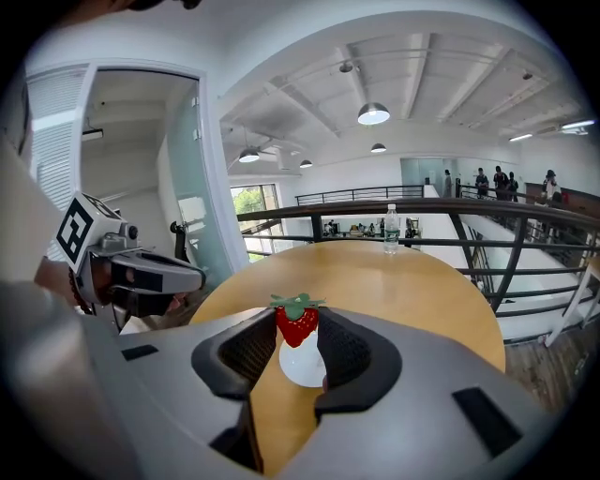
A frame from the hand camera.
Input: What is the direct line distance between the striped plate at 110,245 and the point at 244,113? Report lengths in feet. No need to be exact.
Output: I can't tell, because I don't see any striped plate.
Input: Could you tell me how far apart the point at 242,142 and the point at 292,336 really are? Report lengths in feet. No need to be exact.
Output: Roughly 18 ft.
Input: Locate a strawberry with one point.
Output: 297,323
